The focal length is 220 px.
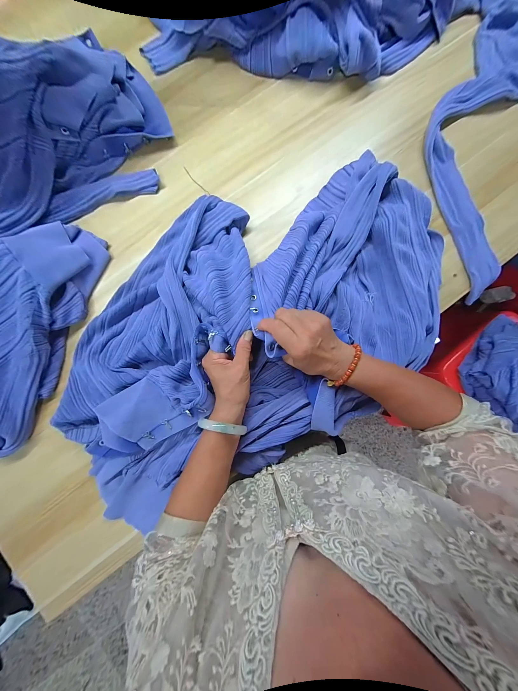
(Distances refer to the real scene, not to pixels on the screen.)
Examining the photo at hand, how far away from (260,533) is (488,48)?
3.110 ft

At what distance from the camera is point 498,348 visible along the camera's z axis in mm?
559

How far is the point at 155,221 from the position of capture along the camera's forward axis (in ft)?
1.346

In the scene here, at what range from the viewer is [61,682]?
99.2 cm

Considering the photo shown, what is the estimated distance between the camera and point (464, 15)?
44.3 cm

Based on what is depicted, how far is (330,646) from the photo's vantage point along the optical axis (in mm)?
154

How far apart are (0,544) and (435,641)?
1.913ft

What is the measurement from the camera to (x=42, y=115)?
1.137 feet

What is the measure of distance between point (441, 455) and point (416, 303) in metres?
0.232

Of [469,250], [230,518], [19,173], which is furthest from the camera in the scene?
[469,250]

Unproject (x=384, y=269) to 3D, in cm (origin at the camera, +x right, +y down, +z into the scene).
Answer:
(22.0, -13.3, 38.7)

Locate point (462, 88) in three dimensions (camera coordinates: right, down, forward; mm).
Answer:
(389, -491, 421)

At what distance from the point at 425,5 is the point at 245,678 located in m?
0.948

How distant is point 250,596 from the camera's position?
196 mm

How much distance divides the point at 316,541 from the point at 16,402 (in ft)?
1.537

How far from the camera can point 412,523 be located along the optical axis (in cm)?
20.9

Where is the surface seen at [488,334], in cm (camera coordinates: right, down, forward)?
(64.6, -3.0, 62.0)

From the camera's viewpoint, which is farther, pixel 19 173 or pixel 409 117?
pixel 409 117

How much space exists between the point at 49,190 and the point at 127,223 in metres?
0.129

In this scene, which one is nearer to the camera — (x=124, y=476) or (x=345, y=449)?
(x=124, y=476)

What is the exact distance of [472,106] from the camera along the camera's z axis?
0.420m

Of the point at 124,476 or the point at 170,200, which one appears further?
the point at 170,200

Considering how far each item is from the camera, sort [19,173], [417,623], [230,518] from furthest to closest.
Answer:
[19,173] > [230,518] > [417,623]
